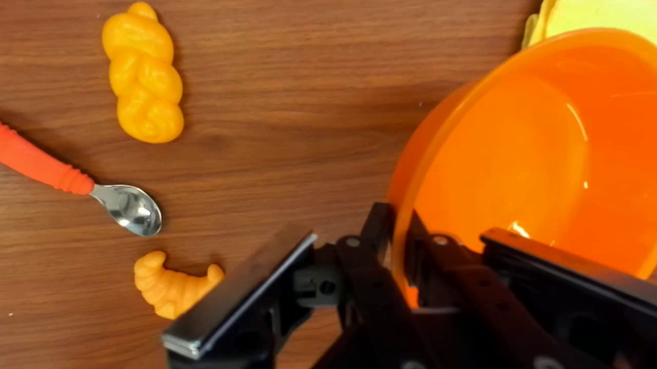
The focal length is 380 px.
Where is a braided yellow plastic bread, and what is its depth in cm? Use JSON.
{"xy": [137, 44], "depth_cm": 21.0}
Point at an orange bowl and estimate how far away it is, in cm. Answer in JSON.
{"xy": [527, 160], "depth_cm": 20.8}
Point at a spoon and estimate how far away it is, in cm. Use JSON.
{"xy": [131, 206], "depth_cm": 26.2}
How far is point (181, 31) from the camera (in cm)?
22.9
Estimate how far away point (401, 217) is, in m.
0.145
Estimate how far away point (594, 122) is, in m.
0.202
